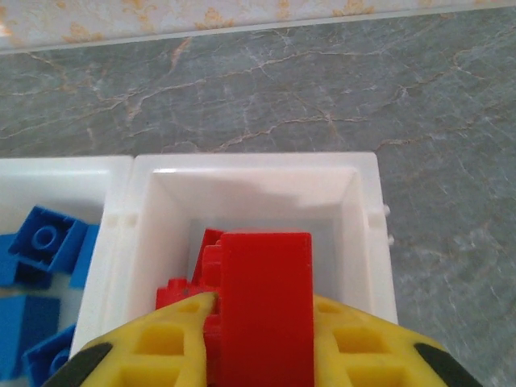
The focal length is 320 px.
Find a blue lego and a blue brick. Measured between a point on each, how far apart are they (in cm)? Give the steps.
Blue lego: at (29, 318), depth: about 18.1 cm
Blue brick: at (79, 274), depth: about 18.3 cm
Offset in the image plane: about 3.7 cm
Depth offset = 18.3 - 18.1 = 0.2 cm
Distance = sqrt(offset in the image plane^2 + depth offset^2) = sqrt(3.7^2 + 0.2^2) = 3.7 cm
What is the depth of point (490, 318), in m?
0.190
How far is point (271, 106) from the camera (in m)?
0.263
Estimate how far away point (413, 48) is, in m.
0.278
